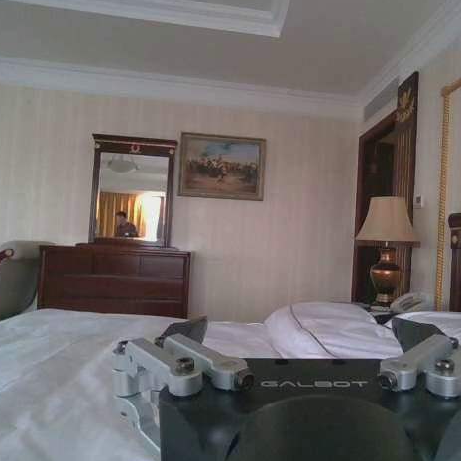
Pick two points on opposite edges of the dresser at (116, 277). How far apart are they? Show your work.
Actual size ≈ 115.7 cm
Edges: (40, 272), (188, 282)
Size in the image = √((188 - 40)² + (282 - 272)²) = 148 px
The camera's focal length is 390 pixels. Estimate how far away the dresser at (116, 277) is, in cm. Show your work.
Distance = focal length × actual size / size in the image = 390 × 115.7 / 148 = 304.9 cm
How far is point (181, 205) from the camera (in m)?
3.689
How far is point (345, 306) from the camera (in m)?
1.836
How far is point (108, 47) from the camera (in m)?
3.150
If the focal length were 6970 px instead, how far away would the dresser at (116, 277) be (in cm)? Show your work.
Distance = focal length × actual size / size in the image = 6970 × 115.7 / 148 = 5448.8 cm
